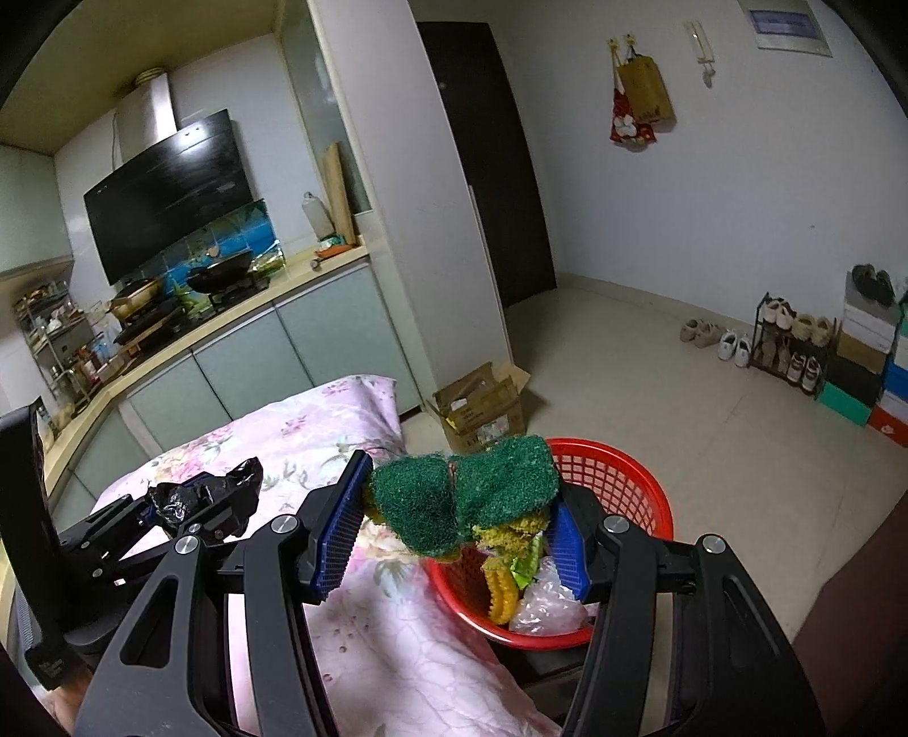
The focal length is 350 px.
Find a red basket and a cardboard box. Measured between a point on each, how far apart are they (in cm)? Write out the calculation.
Red basket: at (625, 490), depth ≈ 29.3 cm
Cardboard box: at (480, 410), depth ≈ 115.1 cm
Difference across the image ≈ 7.0 cm
Depth difference = 115.1 − 29.3 = 85.8 cm
Straight-line distance = √(difference across the image² + depth difference²) = √(7.0² + 85.8²) = 86.1 cm
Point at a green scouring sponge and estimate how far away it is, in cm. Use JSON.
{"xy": [411, 490], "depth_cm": 9.9}
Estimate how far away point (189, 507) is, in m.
0.138
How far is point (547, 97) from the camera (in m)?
1.570
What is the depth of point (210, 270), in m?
1.042
